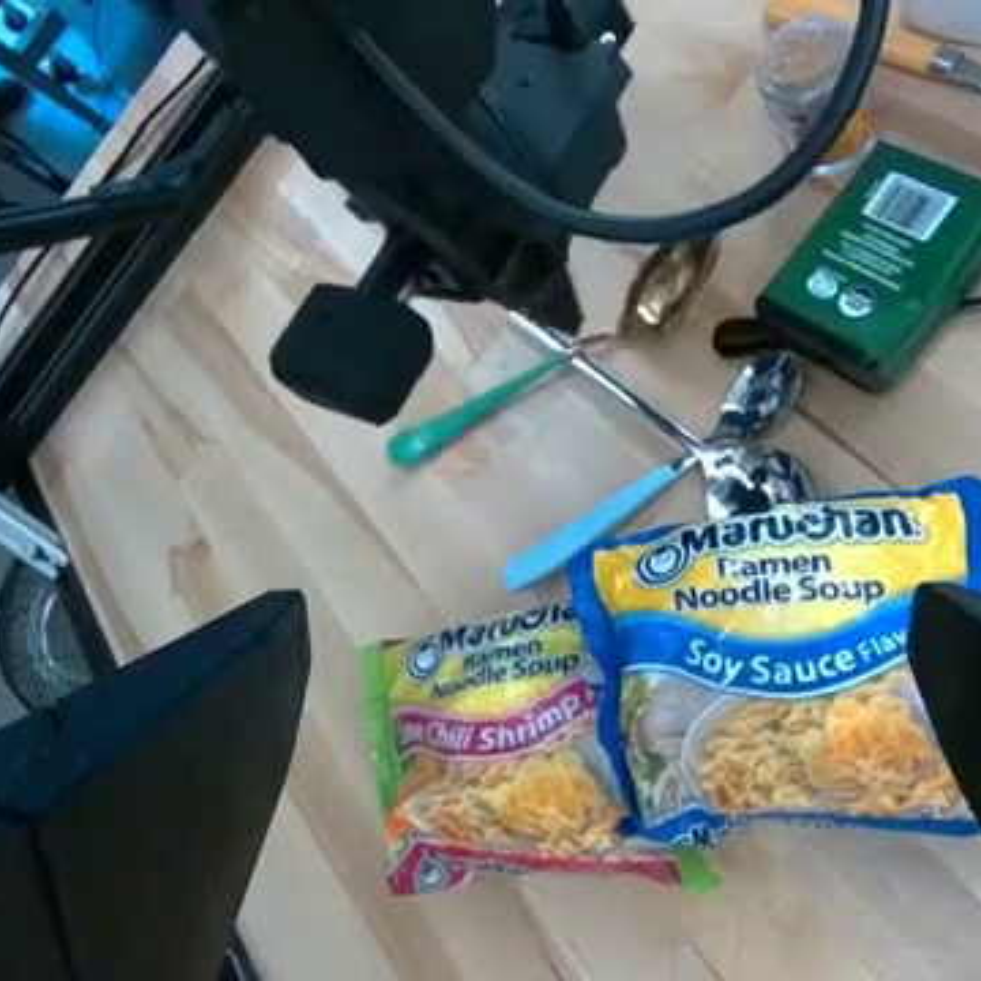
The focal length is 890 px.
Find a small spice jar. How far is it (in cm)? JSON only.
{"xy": [802, 64], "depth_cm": 34.0}
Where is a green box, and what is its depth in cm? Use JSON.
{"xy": [892, 257], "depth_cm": 32.6}
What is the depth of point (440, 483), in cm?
44.5
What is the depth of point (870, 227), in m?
0.333
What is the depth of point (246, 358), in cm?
55.1
